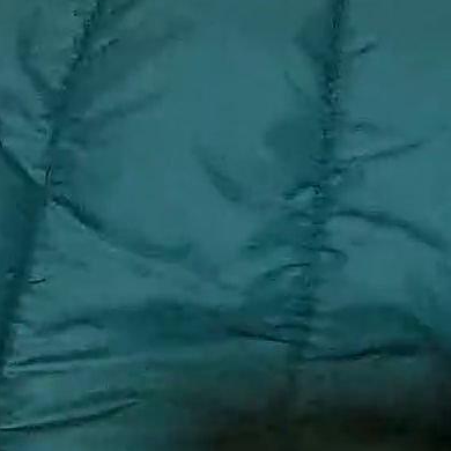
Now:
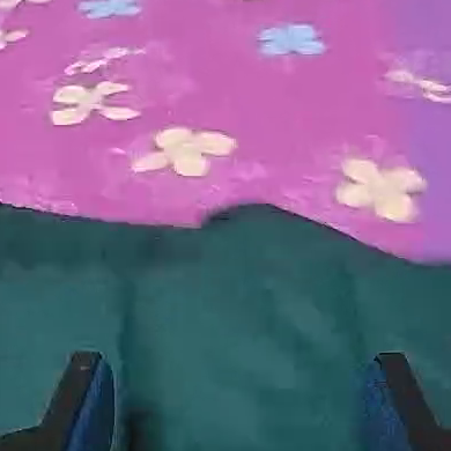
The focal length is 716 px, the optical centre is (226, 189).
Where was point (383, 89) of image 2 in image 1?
out of view
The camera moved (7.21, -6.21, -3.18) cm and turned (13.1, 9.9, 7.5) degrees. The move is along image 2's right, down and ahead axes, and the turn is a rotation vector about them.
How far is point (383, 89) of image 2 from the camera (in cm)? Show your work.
In image 1: out of view, so can't triangulate
Depth ≈ 35.4 cm
